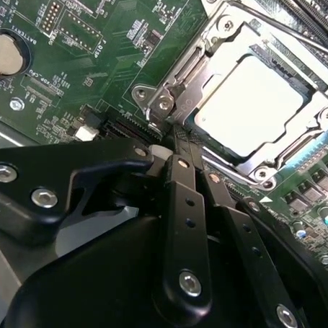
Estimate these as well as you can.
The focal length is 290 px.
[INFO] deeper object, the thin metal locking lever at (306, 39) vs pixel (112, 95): pixel (112, 95)
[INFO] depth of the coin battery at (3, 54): 136 mm
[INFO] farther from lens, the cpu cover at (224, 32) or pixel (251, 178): pixel (251, 178)
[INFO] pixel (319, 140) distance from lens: 157 mm
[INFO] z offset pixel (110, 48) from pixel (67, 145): 45 mm
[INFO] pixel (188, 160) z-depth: 122 mm
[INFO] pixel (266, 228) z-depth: 106 mm
